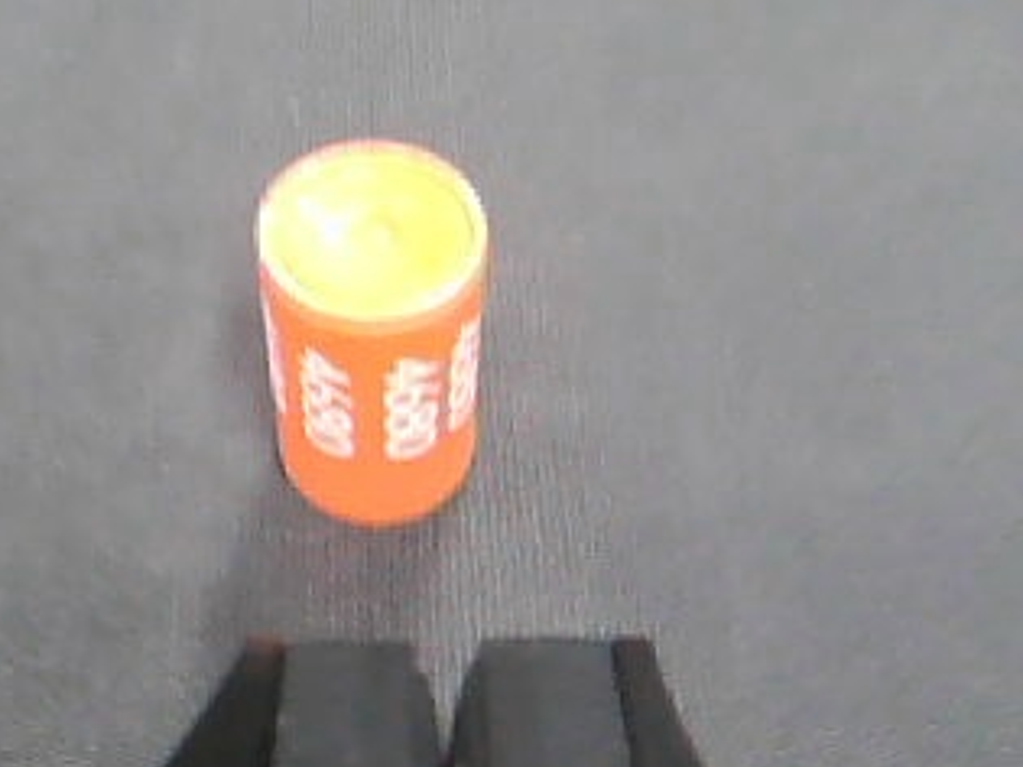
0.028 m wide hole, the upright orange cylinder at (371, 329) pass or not Nope
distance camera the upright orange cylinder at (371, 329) 303 mm
